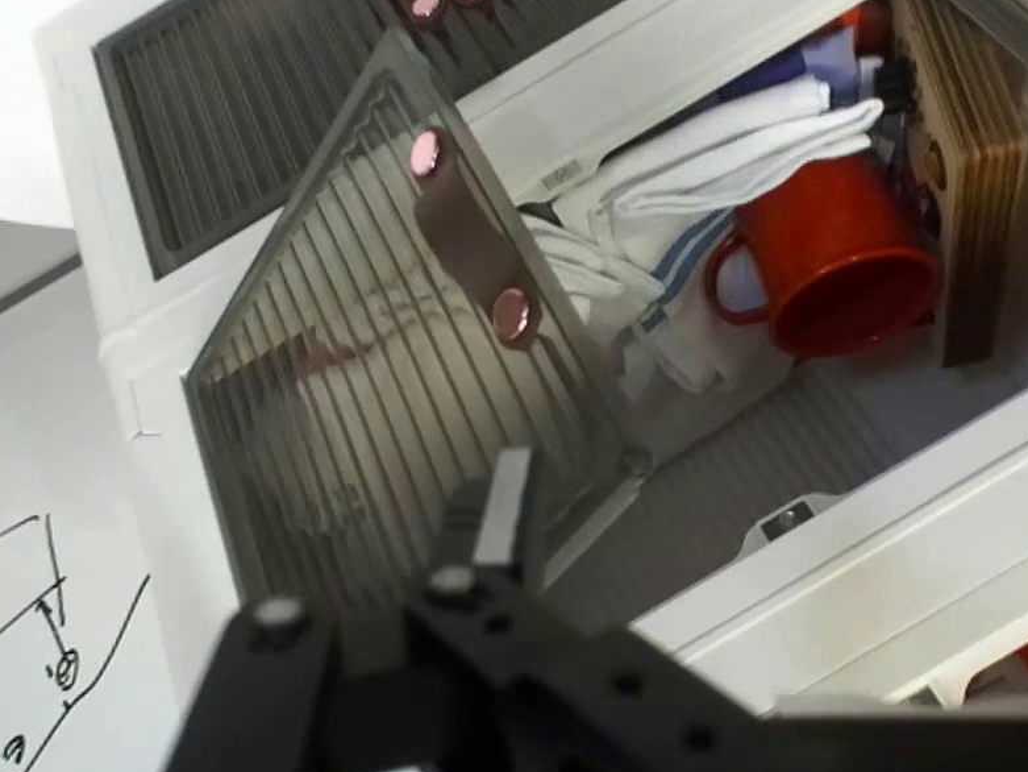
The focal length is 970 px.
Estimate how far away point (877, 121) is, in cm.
47.2
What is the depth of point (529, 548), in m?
0.127
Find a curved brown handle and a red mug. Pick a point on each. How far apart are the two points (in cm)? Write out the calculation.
Curved brown handle: pixel (723, 250), depth ~ 51.8 cm
Red mug: pixel (828, 235), depth ~ 48.2 cm
Offset across the image ~ 4.9 cm
Depth offset = 51.8 - 48.2 = 3.6 cm
Straight-line distance = sqrt(offset across the image**2 + depth offset**2) = sqrt(4.9**2 + 3.6**2) = 6.1 cm
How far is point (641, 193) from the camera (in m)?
0.471
